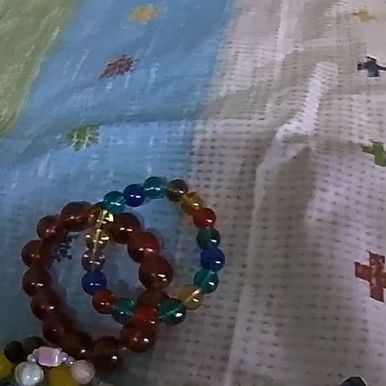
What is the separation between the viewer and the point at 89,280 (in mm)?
163

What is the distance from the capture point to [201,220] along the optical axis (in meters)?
0.178

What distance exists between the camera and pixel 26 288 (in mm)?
177

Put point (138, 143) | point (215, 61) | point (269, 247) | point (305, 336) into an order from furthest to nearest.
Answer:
point (215, 61) > point (138, 143) > point (269, 247) > point (305, 336)

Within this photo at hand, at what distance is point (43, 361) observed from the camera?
148mm

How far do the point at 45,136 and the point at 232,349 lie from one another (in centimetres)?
15.3

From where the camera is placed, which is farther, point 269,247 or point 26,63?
point 26,63

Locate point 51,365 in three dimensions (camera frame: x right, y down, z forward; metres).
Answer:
(-0.054, 0.063, 0.148)

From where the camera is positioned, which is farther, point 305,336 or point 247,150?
point 247,150

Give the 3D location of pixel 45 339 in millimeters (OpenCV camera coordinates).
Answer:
(-63, 60, 168)

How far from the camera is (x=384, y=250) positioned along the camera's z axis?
157 mm

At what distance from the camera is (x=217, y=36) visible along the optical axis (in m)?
0.247

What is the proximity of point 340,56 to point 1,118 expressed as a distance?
19.9 centimetres

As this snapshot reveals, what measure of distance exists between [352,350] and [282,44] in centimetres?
16.8

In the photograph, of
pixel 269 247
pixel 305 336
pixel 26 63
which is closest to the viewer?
pixel 305 336

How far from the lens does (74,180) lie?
20.6 cm

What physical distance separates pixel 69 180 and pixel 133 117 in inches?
1.84

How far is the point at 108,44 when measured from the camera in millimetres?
264

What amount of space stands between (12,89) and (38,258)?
133 mm

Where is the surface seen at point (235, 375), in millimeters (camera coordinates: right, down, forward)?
(15, 64, 144)

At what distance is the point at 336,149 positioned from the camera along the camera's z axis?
0.609 feet

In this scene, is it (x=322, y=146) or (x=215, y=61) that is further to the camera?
(x=215, y=61)

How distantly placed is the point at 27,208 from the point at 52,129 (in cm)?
5.0
